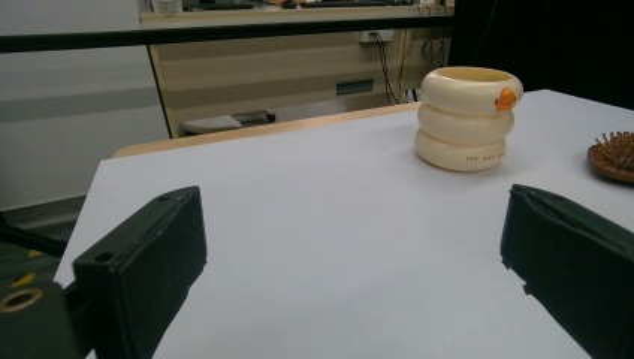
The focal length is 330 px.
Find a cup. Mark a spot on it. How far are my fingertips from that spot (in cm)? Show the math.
Where the fingertips would meet: pixel (345, 200), depth ≈ 11.4 cm
Cup: pixel (465, 118), depth ≈ 33.4 cm
Ahead = object depth − fingertip depth = 33.4 − 11.4 = 22.0 cm
Right of the fingertips ≈ 14.3 cm
Down from the fingertips ≈ -7.0 cm
Distance = √(ahead² + right² + down²) = √(22.0² + 14.3² + (-7.0)²) = 27.2 cm
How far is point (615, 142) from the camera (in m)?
0.351
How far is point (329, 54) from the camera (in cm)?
153.0
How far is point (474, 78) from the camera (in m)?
0.376
